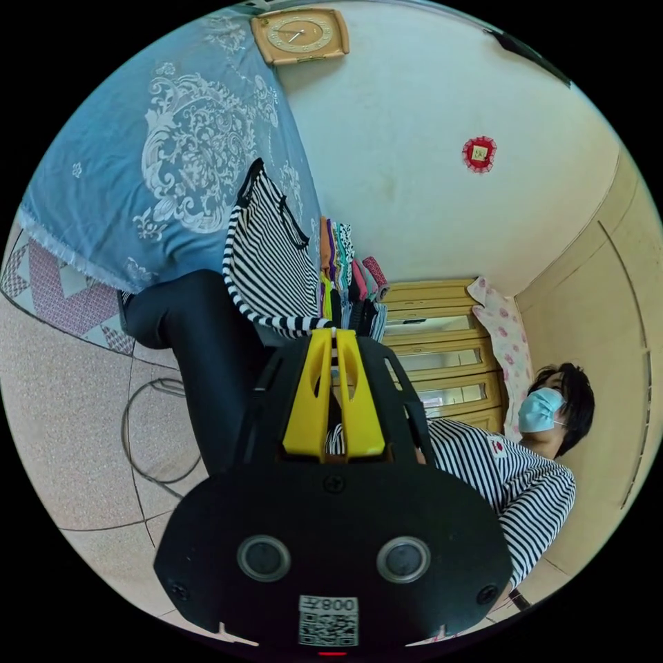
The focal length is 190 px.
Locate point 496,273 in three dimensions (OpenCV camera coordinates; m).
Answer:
(3.198, -1.254, 2.891)

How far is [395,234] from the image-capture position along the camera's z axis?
2348mm

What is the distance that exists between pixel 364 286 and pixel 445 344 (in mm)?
1724

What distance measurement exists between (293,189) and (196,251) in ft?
3.331

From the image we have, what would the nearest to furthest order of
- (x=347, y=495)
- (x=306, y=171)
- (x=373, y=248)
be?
(x=347, y=495), (x=306, y=171), (x=373, y=248)

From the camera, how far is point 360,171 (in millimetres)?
1498

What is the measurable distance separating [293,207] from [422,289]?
2.869m

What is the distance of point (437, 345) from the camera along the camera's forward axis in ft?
9.758

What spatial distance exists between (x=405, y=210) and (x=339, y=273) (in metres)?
1.189

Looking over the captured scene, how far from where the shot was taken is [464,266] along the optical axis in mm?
2865

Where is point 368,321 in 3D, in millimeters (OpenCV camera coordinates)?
(431, -193, 2350)

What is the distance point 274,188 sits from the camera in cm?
76.2

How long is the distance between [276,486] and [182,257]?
58.0 cm

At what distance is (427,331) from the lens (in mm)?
3131

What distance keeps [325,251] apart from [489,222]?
232.6 cm

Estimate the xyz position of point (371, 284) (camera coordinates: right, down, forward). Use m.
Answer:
(0.507, -0.707, 2.510)

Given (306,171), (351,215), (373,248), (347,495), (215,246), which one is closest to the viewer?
(347,495)

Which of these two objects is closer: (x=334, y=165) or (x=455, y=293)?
(x=334, y=165)

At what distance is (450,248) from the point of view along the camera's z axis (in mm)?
2504

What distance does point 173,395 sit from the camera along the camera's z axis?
949 mm

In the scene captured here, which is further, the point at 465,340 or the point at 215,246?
the point at 465,340

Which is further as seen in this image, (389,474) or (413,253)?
(413,253)

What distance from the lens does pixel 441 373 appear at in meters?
2.824
